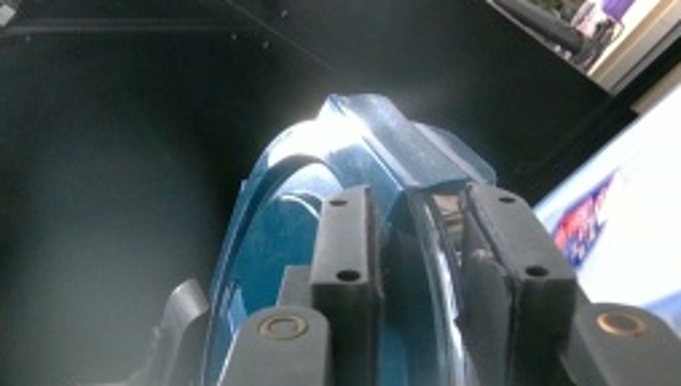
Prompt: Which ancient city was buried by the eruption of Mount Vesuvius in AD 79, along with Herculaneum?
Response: Pompeii was buried by the eruption.

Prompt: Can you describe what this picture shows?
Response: A dark gripper has a shiny, see-through blue plastic object between its jaws, with a black surface behind it and a bright white area on the right.

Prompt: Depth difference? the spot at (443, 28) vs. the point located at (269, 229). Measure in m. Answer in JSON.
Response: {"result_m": 1.1}

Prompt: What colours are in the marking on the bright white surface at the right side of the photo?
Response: The marking is mostly red and blue.

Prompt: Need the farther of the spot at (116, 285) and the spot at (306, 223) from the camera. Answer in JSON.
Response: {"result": "spot at (116, 285)"}

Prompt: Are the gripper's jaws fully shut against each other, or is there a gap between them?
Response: The jaws are not fully shut; there is a gap between them.

